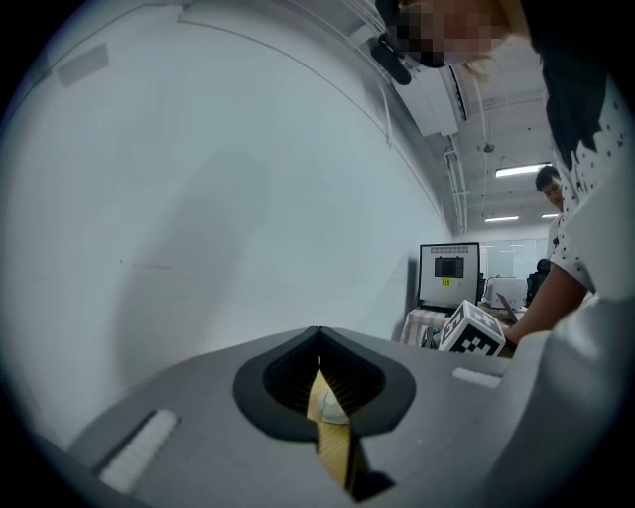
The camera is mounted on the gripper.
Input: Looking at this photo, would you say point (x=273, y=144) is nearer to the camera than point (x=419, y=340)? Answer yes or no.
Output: yes
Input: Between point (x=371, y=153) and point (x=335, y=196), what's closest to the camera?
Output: point (x=335, y=196)
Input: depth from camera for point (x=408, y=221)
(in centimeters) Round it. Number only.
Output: 112
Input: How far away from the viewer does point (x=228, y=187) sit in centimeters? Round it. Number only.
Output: 36
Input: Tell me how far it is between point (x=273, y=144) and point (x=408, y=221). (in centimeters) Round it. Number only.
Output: 115
